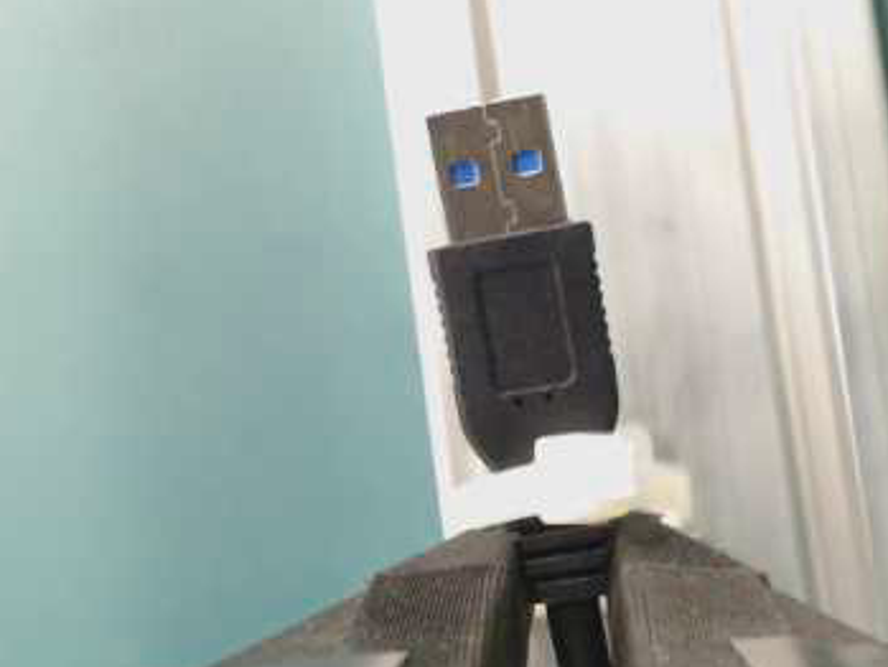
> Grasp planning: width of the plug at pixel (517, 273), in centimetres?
1.5 cm
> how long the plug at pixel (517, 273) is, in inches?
1.3 in
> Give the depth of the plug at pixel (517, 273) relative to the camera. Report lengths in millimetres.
155 mm
